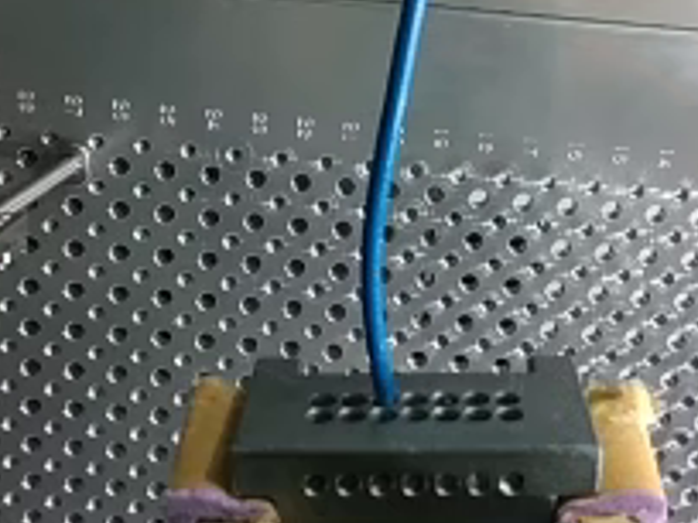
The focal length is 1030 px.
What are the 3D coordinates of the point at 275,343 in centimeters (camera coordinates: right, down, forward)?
(-3.5, 3.9, 48.8)

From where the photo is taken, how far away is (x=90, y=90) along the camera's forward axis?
1.498 ft

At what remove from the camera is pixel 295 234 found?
0.473 m

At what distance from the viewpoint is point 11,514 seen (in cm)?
52.3

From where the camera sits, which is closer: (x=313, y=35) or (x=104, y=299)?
(x=313, y=35)

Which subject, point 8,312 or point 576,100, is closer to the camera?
point 576,100

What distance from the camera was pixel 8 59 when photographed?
1.490 feet

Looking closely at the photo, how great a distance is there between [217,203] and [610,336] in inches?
7.62

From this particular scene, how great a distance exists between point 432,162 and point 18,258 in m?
0.194

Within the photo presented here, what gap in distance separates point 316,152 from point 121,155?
3.41 inches

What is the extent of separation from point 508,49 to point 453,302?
11.9 cm

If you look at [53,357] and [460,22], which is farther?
[53,357]

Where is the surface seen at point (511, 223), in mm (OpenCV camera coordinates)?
(74, -17, 466)

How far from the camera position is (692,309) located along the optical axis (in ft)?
1.556

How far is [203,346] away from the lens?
0.492 m

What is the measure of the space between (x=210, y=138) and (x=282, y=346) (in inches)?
4.09

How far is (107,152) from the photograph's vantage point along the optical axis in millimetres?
464

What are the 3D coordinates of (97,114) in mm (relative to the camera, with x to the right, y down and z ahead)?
(-110, -64, 460)

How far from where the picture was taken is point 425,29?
0.441 metres

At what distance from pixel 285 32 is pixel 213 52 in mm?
32

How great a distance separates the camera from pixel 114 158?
465 millimetres
